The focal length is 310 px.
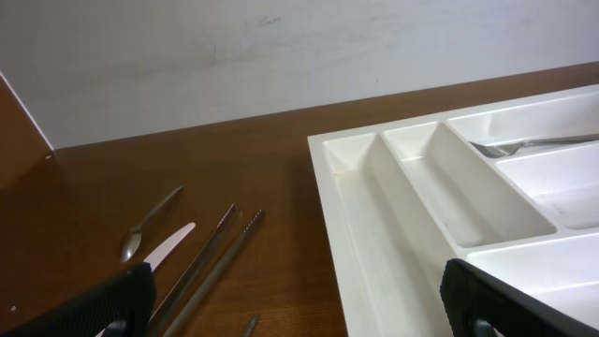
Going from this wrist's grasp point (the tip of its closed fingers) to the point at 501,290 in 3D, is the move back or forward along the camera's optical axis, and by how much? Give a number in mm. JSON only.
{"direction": "back", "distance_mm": 24}

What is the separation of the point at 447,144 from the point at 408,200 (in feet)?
0.380

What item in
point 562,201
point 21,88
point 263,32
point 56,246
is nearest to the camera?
point 562,201

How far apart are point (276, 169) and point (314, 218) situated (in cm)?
12.3

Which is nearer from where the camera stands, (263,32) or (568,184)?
(568,184)

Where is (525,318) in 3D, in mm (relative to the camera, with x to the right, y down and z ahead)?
(46, 31, 62)

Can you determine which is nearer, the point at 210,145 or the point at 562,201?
the point at 562,201

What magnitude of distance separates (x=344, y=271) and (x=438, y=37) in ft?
1.657

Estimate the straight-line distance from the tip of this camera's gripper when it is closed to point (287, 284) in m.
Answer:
0.206

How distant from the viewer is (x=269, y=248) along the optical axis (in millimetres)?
327

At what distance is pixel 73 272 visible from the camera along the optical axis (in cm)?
34.3

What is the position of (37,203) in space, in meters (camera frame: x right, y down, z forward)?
(-0.421, 0.054, 0.480)

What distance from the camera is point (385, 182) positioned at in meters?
0.384

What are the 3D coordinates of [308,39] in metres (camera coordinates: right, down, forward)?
(0.013, -0.236, 0.551)

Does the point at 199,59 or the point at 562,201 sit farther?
the point at 199,59

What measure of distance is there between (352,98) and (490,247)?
17.06 inches

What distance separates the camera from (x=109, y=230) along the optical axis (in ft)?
1.297

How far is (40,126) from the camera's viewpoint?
0.623 meters

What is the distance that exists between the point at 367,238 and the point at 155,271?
0.228m

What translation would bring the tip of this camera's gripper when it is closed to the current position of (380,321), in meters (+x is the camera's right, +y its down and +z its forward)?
(0.065, 0.090, 0.150)

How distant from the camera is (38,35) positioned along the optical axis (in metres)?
0.535

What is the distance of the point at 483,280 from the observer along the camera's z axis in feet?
0.250

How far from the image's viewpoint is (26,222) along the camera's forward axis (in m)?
0.441

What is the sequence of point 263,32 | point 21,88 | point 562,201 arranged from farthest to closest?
point 21,88 > point 263,32 > point 562,201

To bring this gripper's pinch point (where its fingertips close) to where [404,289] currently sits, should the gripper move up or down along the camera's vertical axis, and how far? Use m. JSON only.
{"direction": "down", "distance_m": 0.072}

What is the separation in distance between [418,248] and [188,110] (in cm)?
50.5

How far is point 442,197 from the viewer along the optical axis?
35.1cm
